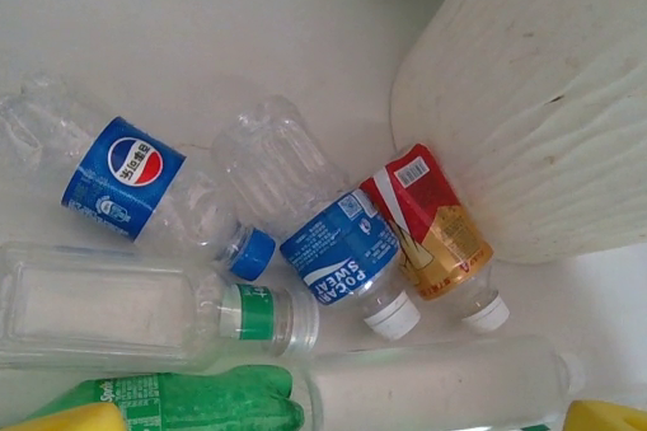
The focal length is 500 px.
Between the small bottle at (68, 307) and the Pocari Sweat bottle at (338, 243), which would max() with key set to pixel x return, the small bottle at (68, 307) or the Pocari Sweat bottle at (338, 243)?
the Pocari Sweat bottle
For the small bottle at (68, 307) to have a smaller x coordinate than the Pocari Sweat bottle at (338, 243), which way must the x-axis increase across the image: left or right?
right
